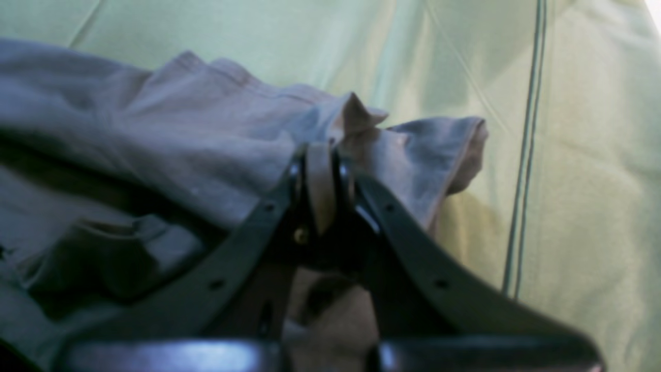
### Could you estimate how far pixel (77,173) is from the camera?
Approx. 6.5 in.

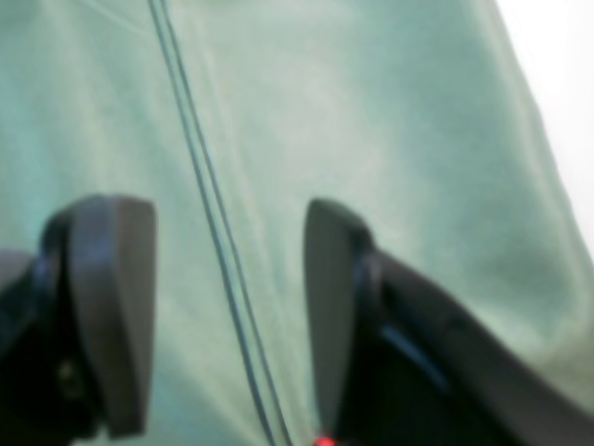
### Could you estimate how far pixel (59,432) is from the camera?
Approx. 3.3 in.

